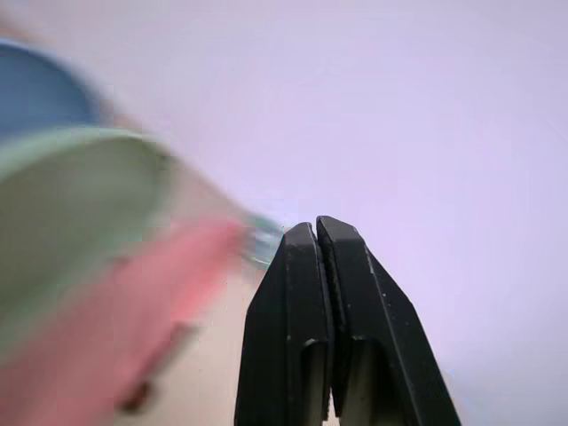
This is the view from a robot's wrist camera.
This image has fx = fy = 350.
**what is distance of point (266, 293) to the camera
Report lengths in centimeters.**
6.7 cm.

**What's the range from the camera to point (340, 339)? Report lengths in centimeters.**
6.3 cm.

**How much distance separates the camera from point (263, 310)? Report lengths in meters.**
0.064 m.

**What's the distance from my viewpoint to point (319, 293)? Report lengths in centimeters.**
6.5 cm.

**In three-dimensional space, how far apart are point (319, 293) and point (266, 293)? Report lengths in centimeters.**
1.0 cm.

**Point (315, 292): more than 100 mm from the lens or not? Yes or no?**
No.

